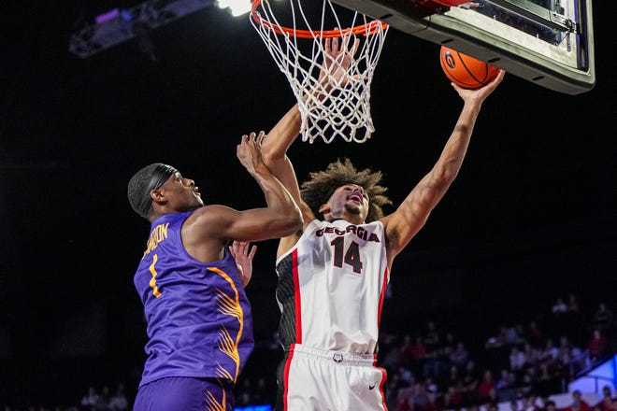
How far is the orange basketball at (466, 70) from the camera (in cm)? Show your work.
Opposite edges: (439, 52), (497, 75)
Actual span ≈ 33.4 cm
Apparent span = √((497 - 439)² + (75 - 52)²) = 62 px
Focal length ≈ 830 px
Distance = focal length × actual span / apparent span = 830 × 33.4 / 62 = 447.1 cm
